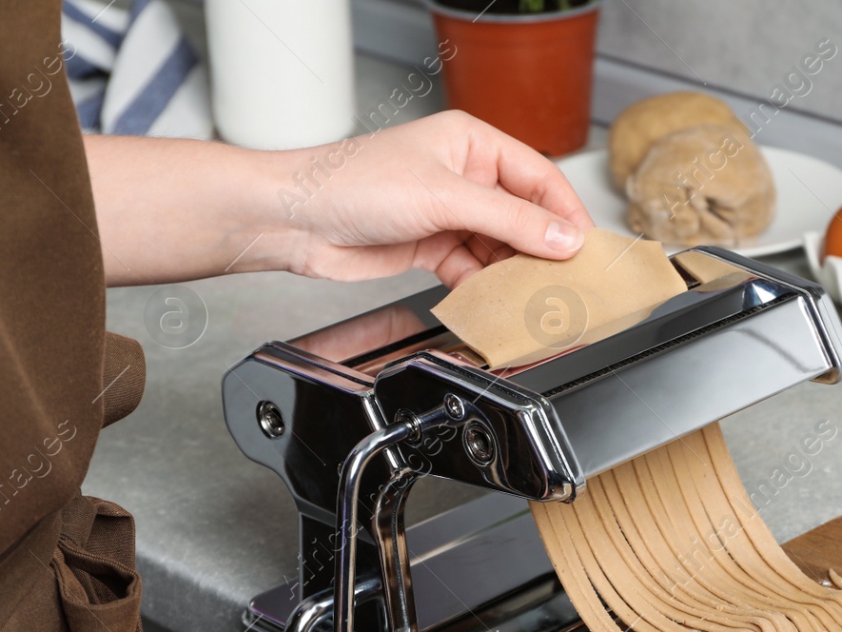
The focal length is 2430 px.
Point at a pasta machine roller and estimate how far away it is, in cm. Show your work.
Position in the image: (493, 444)
Opposite edges: (251, 622), (790, 274)
Apparent size = sqrt((790 - 251)**2 + (622 - 274)**2) = 642 px
Physical size ~ 26.0 cm
Depth = focal length * physical size / apparent size = 2430 * 26.0 / 642 = 98.4 cm
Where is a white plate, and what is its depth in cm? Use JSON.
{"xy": [789, 180], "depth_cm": 146.1}
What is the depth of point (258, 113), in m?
1.515
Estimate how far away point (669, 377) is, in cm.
94.7
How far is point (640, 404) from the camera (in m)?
0.938
